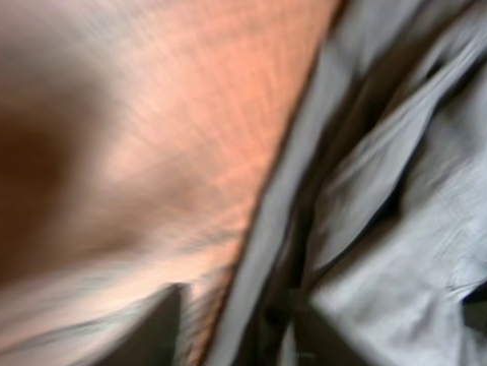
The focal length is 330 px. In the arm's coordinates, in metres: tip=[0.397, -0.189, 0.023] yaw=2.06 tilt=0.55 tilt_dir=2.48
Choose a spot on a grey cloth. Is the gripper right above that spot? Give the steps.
Grey cloth: at (402, 211)
Spot straight below the gripper: (194, 256)
Error right in the image ~ 0.093 m
Error up in the image ~ 0.008 m
Image right, in the arm's axes = (cos(yaw), sin(yaw)) = (cos(2.06), sin(2.06)) = (-0.470, 0.883)
Image up, in the arm's axes = (-sin(yaw), cos(yaw)) = (-0.883, -0.470)
Move = error right * image right + error up * image up = 0.093 * (-0.470, 0.883) + 0.008 * (-0.883, -0.470) = (-0.051, 0.078) m
New position = tip + move = (0.397, -0.189) + (-0.051, 0.078) = (0.346, -0.111) m
Length of the move = sqrt((-0.051)**2 + 0.078**2) = 0.093 m
Lined up (within 0.02 m)? 0.093 >= 0.02, so no
